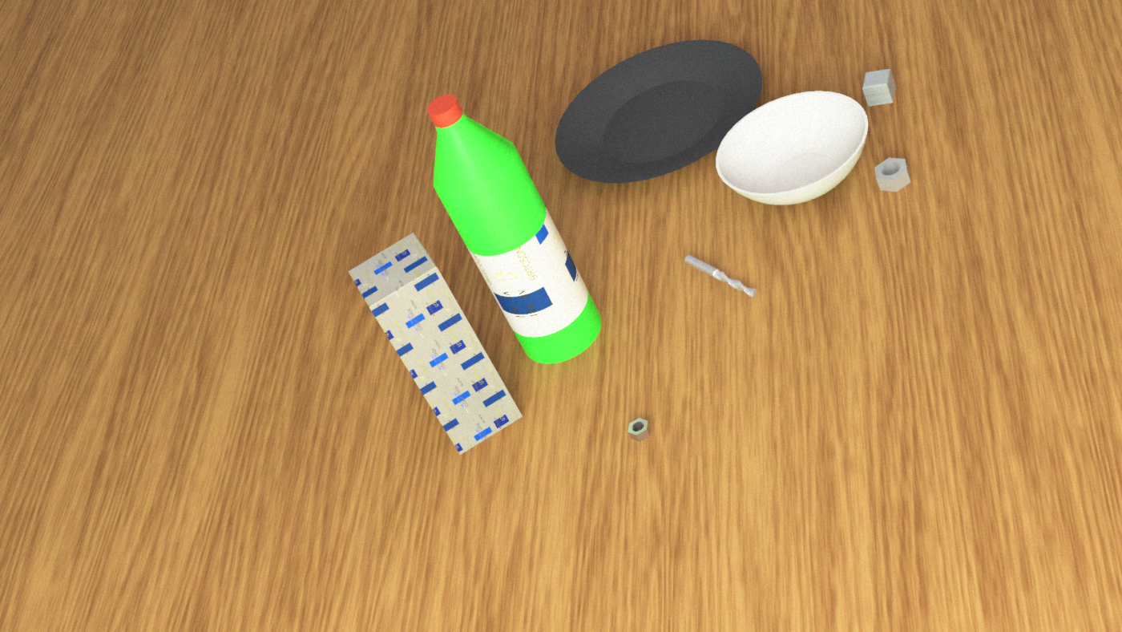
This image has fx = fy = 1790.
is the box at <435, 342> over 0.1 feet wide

Yes

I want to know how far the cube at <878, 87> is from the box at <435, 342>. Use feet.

1.9 feet

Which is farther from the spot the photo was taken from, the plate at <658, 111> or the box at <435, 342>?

The plate

